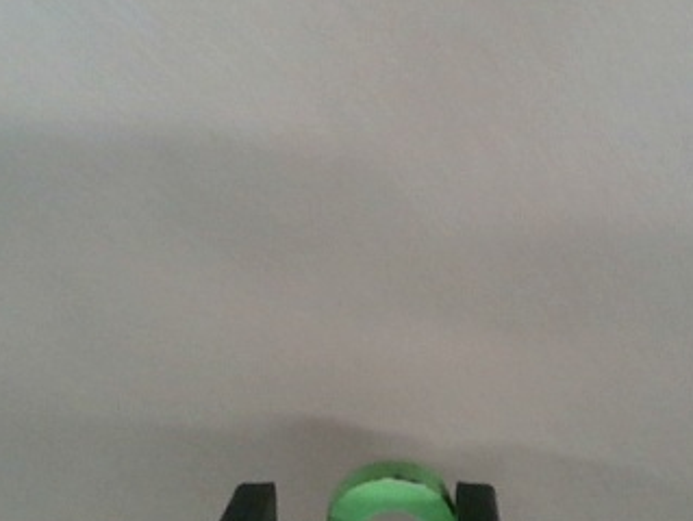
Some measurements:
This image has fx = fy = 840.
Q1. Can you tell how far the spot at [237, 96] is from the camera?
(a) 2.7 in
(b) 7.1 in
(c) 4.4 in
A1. b

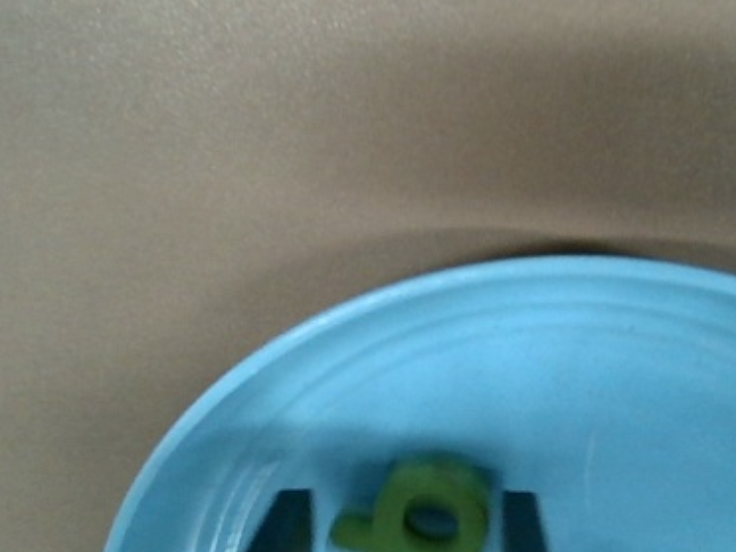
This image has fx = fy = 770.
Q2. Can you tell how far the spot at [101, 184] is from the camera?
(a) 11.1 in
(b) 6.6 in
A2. b

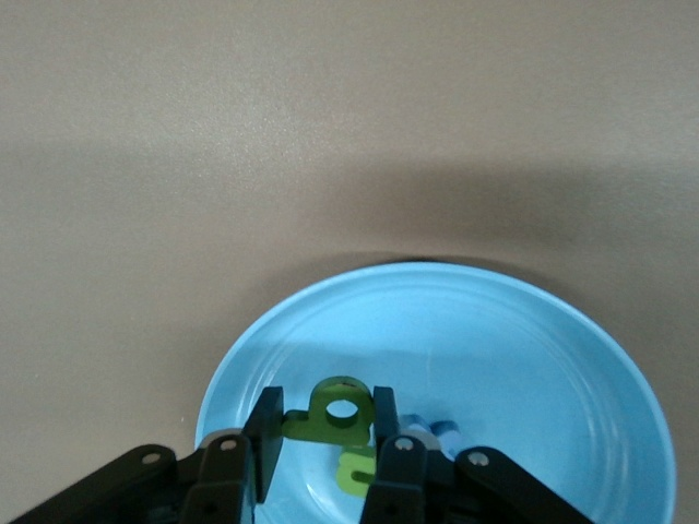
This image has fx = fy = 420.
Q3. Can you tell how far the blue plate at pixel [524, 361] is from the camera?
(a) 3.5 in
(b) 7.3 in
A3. b

